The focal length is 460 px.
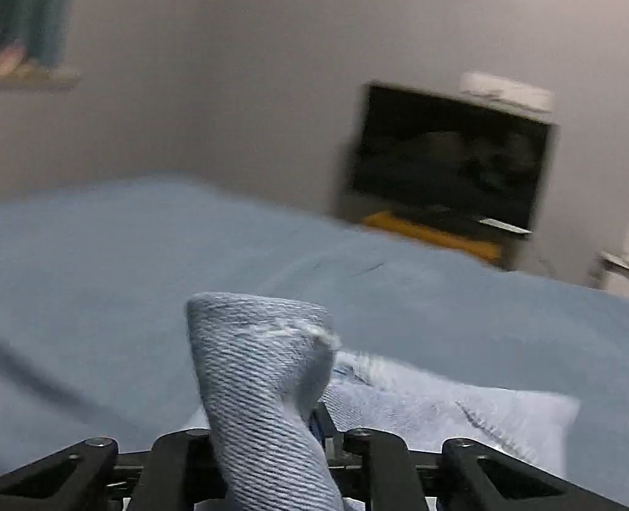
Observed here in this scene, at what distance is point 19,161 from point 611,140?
8.075ft

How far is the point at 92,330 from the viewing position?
0.325 meters

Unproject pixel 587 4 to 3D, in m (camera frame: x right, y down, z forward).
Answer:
(1.183, -1.105, 1.492)

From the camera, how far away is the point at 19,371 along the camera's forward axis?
0.816 feet

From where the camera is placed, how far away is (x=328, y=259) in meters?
0.645

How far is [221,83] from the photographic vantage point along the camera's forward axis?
85.60 inches

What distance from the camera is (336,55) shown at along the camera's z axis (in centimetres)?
194.6

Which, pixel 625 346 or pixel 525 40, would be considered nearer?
pixel 625 346

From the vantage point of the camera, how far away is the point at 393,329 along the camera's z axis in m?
0.469

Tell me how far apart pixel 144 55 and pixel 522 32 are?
1752 millimetres

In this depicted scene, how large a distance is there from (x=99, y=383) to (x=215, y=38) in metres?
2.272

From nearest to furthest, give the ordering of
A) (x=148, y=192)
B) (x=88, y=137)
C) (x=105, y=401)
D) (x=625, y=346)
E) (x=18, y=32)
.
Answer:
(x=105, y=401) < (x=625, y=346) < (x=148, y=192) < (x=18, y=32) < (x=88, y=137)

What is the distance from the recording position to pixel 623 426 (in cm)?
36.3

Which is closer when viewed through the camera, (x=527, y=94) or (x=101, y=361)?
(x=101, y=361)

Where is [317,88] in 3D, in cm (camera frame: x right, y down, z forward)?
(2.3, -76.4, 200.0)

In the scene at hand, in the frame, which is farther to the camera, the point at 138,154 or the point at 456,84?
the point at 138,154

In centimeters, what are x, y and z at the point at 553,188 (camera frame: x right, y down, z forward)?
(98.0, -29.1, 168.5)

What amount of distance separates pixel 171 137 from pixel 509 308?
2.117m

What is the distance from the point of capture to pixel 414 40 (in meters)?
1.812

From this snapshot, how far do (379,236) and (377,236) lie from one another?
14 millimetres

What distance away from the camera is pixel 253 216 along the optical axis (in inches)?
30.37

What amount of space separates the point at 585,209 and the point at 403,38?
41.47 inches

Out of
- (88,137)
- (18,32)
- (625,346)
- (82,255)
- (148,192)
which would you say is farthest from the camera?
(88,137)
